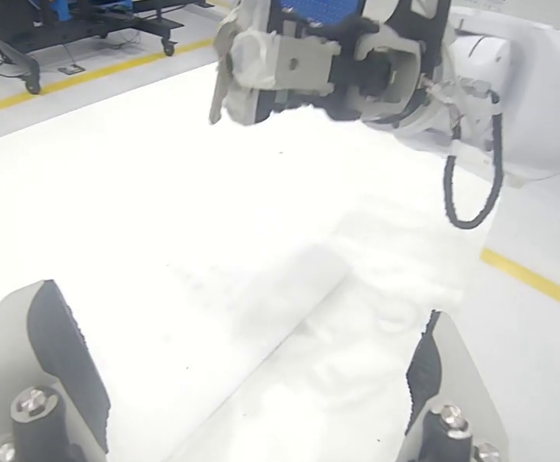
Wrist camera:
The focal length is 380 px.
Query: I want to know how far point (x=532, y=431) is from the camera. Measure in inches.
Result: 39.5 inches
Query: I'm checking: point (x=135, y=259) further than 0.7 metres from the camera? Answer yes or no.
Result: No
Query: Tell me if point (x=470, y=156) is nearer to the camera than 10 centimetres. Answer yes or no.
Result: No
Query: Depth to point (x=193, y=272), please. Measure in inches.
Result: 14.9 inches
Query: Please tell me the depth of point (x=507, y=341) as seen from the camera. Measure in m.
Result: 1.245 metres
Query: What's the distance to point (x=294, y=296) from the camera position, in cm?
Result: 38.4 centimetres
